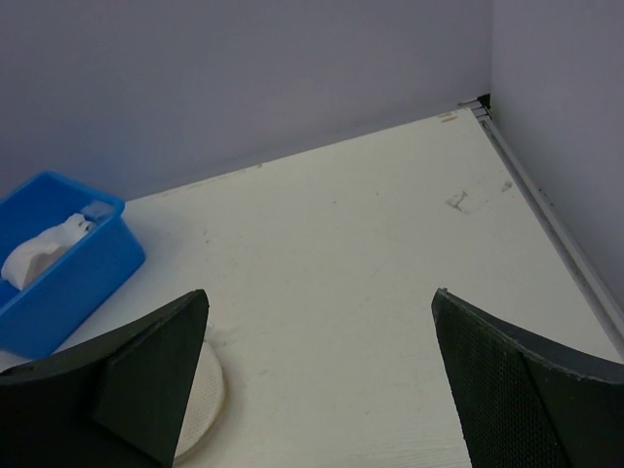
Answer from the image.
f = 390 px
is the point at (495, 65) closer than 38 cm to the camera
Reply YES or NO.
NO
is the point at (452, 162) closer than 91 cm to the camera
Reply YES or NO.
YES
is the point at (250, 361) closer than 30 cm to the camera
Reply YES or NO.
NO
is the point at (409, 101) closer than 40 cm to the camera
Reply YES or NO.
NO
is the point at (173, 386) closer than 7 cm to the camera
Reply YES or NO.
NO
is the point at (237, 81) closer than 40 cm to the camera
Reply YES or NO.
NO
